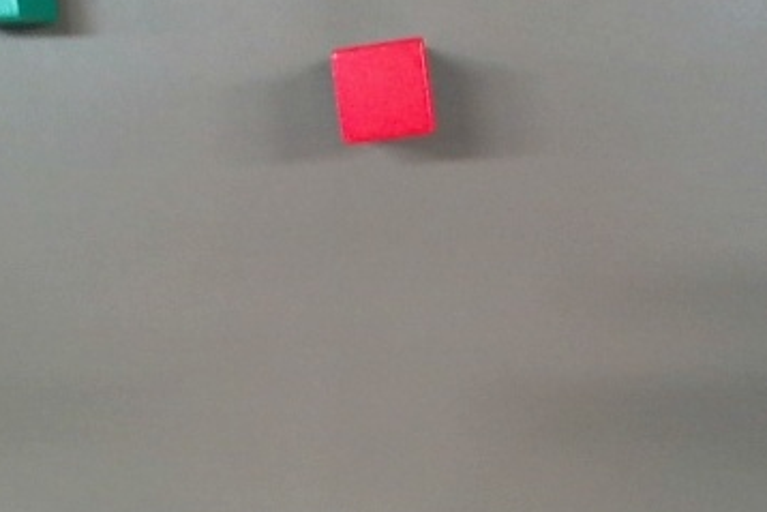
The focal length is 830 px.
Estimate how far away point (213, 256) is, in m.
0.55
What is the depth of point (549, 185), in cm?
52.9
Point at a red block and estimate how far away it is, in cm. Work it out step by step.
Location: (384, 93)
Edge pixels: (335, 98), (432, 84)
Apparent size = √((432 - 335)² + (98 - 84)²) = 98 px
True size ≈ 5.6 cm
Distance = focal length × true size / apparent size = 830 × 5.6 / 98 = 47.4 cm
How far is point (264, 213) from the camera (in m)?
0.54
